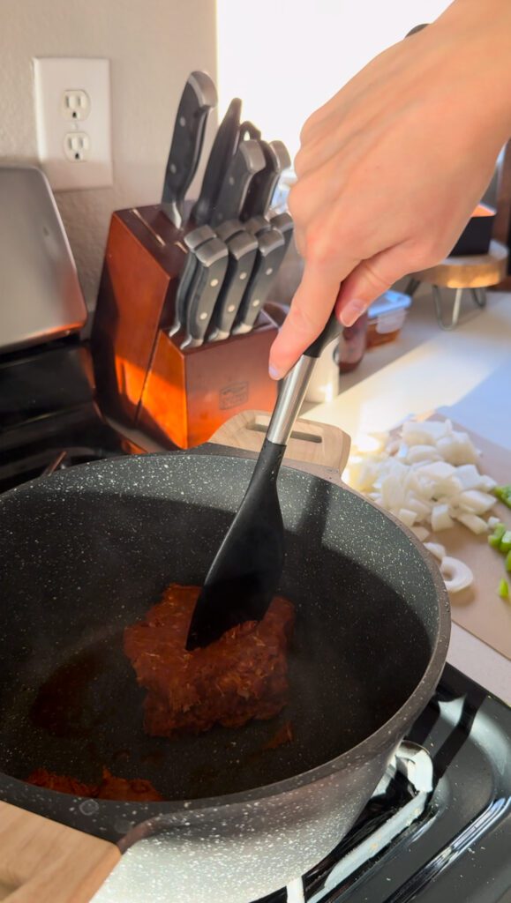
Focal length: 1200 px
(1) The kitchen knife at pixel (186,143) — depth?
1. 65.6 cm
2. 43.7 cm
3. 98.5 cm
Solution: 3. 98.5 cm
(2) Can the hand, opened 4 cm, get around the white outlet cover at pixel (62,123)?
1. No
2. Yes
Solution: 1. No
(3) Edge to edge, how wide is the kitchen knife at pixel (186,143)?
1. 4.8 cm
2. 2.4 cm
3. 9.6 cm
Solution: 2. 2.4 cm
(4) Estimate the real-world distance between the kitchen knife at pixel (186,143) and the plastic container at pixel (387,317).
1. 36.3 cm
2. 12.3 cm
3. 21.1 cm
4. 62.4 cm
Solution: 1. 36.3 cm
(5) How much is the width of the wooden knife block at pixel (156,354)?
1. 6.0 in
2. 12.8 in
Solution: 1. 6.0 in
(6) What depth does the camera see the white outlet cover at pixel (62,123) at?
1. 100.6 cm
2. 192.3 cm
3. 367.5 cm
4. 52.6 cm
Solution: 1. 100.6 cm
